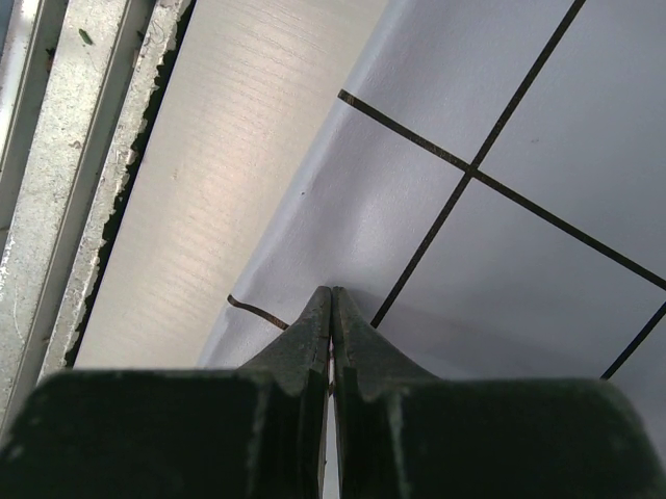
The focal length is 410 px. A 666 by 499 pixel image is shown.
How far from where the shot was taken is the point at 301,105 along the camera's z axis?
0.454ft

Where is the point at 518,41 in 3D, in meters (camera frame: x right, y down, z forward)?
(0.057, -0.065, 0.126)

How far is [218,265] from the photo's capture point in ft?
0.509

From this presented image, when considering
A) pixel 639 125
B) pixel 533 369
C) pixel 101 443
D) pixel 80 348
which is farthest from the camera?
pixel 80 348

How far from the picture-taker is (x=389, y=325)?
15.2cm

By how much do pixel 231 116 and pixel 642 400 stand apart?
0.592ft

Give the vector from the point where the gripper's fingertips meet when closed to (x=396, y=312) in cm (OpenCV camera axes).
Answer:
(2.4, 0.6, 0.1)

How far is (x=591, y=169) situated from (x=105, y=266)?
0.599 feet

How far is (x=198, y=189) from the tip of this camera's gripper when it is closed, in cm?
6.3

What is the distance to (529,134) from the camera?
132mm

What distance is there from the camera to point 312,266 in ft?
0.493

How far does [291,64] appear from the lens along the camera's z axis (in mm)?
136

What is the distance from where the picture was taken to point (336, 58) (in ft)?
0.438

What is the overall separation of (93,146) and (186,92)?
0.142ft

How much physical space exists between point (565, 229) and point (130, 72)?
0.163m

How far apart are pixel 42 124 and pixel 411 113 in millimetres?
137

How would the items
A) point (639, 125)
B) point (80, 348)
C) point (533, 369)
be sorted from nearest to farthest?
point (639, 125) < point (533, 369) < point (80, 348)

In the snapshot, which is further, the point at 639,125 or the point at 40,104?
the point at 40,104

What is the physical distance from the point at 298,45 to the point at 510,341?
12.8cm

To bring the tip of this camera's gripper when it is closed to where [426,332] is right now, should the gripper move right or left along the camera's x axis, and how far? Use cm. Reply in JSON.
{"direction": "right", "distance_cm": 3.5}

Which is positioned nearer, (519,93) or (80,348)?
(519,93)

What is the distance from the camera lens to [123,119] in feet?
0.484

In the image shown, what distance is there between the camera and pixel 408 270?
0.479 ft

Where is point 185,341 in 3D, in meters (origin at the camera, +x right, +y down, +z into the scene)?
(-0.061, 0.037, 0.164)

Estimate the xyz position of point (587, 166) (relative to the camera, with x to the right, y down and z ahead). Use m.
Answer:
(0.082, -0.027, 0.132)

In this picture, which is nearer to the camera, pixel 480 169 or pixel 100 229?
pixel 480 169

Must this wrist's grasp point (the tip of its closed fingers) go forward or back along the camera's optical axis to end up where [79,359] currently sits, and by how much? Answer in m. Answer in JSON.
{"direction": "forward", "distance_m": 0.025}
